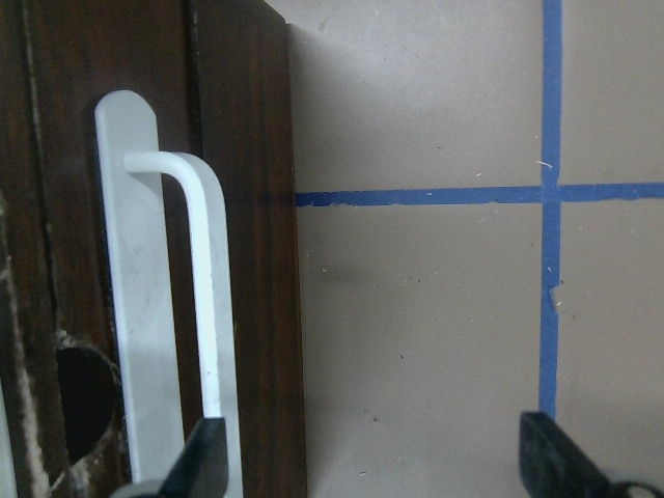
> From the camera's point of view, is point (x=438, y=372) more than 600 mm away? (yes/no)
No
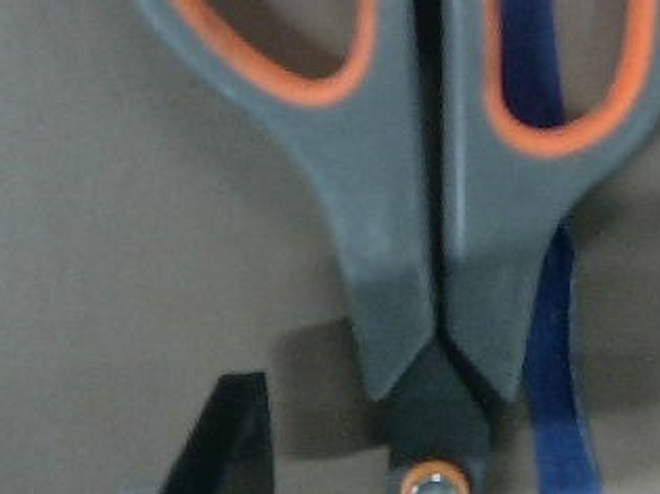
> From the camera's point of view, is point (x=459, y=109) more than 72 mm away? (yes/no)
Yes
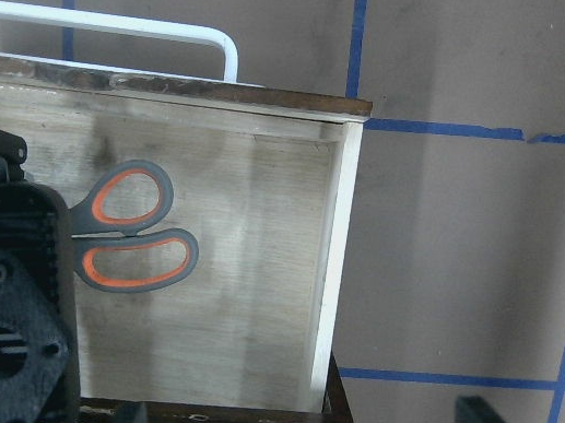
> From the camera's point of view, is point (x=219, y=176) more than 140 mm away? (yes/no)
Yes
